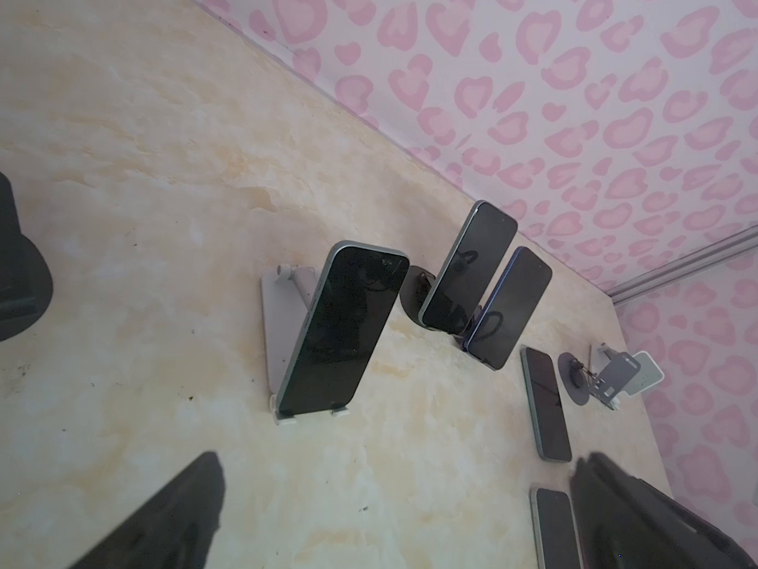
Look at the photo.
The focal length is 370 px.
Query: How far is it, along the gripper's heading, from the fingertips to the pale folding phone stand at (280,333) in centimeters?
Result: 21.1
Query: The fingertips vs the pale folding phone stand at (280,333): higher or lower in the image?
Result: lower
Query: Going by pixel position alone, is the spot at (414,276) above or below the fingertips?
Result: above
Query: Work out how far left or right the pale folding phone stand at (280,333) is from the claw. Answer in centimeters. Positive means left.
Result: 10.4
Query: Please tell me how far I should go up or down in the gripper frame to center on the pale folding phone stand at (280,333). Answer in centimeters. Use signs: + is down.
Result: 11.4
